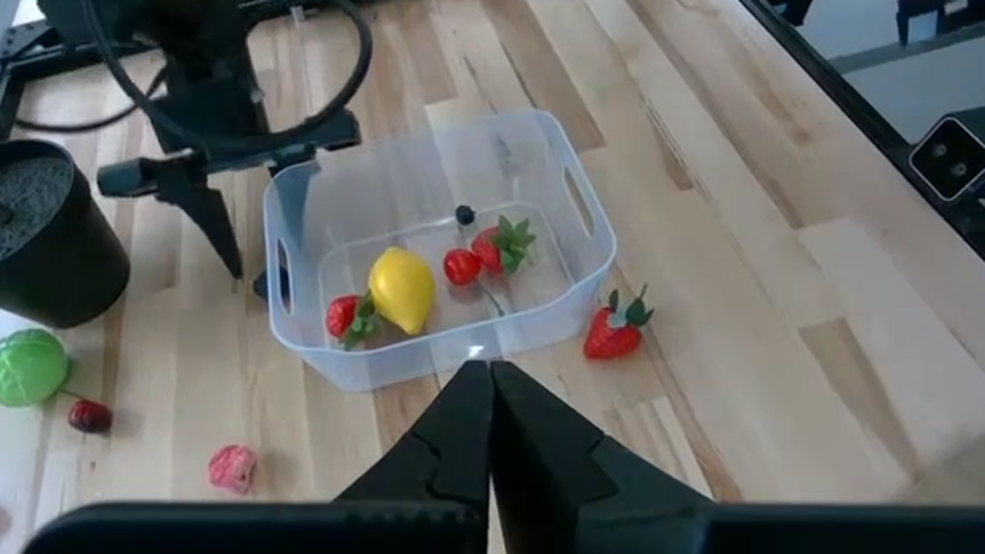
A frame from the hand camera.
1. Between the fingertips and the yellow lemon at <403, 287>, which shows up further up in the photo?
the yellow lemon at <403, 287>
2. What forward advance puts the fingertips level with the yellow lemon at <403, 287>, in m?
around 0.242 m
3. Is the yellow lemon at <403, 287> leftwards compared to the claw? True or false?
true
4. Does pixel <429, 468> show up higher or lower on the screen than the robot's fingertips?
lower
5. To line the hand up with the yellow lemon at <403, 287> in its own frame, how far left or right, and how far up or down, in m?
0.038 m to the left, 0.064 m down
